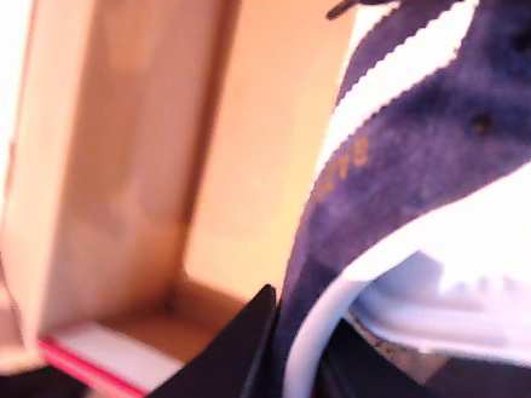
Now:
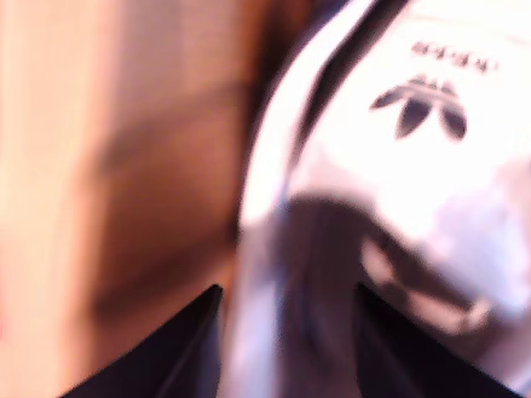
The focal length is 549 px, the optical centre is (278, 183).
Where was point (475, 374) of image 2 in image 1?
on the gripper
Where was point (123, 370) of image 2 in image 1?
on the gripper
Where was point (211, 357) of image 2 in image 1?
on the gripper
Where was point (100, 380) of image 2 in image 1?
on the gripper
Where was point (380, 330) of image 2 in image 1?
on the gripper
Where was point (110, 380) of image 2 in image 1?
on the gripper
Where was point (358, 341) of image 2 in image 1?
on the gripper
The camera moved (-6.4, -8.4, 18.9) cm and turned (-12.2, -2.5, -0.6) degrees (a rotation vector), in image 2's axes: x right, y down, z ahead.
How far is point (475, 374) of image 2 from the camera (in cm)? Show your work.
In image 1: it moves with the camera, so can't triangulate
Depth by eye: about 8.9 cm
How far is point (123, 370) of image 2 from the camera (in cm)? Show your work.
In image 1: it moves with the camera, so can't triangulate
Depth by eye: about 9.0 cm
